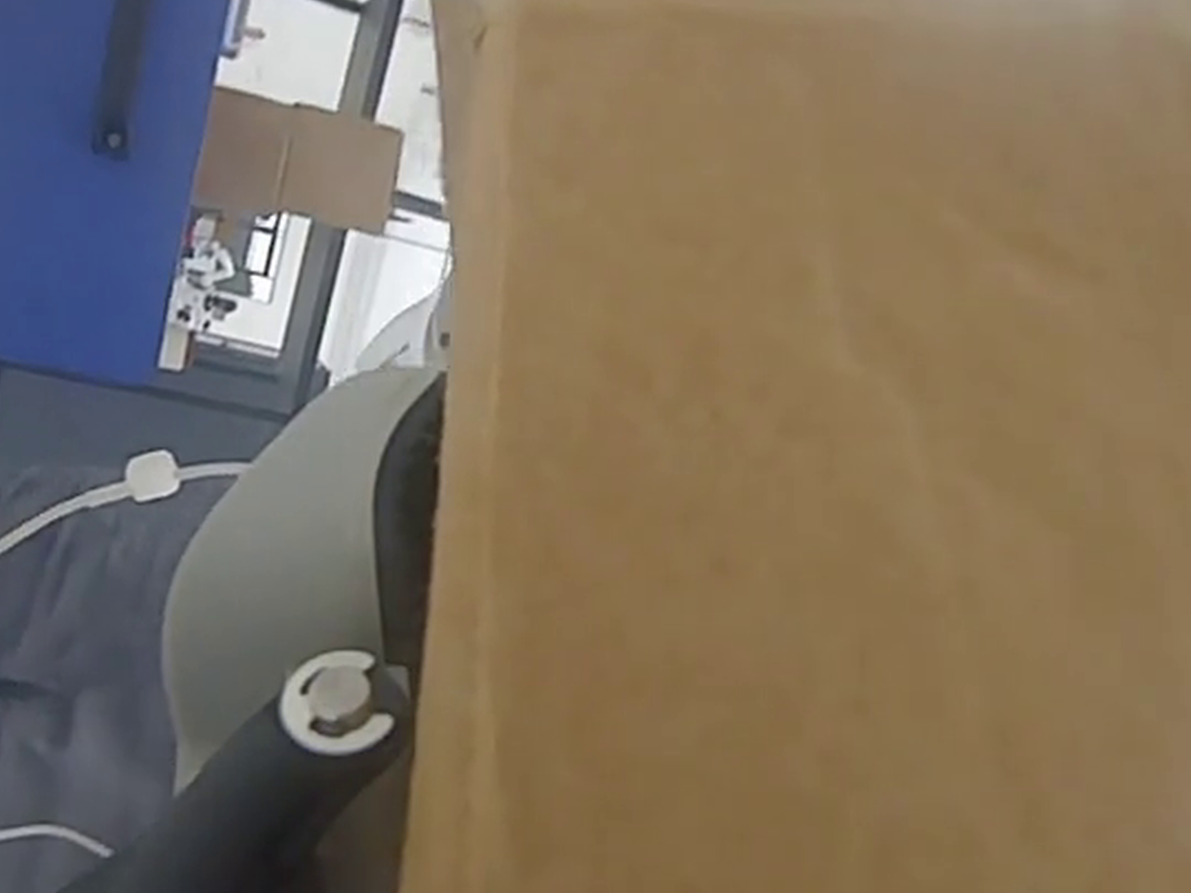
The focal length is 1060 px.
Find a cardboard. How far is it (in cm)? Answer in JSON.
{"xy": [270, 155], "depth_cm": 75.6}
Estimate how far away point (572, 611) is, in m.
0.071
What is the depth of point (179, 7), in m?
0.605
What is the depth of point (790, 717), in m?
0.068
